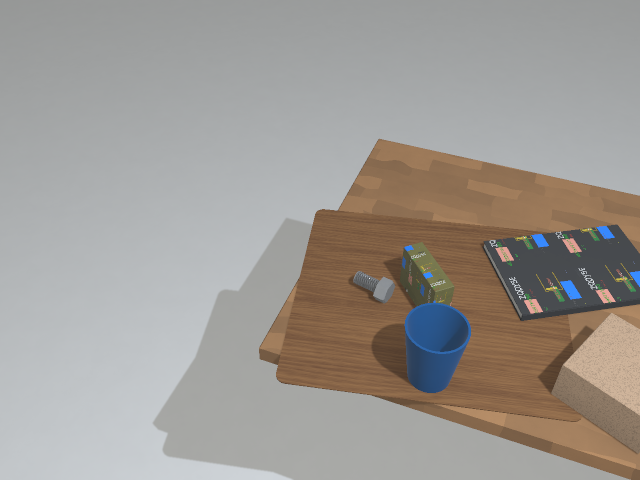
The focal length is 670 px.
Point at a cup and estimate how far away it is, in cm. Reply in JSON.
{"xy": [438, 336], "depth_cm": 85.6}
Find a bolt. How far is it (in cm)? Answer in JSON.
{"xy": [376, 286], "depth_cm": 94.1}
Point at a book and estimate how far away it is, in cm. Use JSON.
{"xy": [567, 271], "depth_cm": 98.7}
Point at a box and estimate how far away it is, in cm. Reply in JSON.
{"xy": [424, 277], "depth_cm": 89.9}
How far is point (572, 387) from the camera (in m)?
0.811
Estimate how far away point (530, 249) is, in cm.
102.1
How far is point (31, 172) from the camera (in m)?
2.358
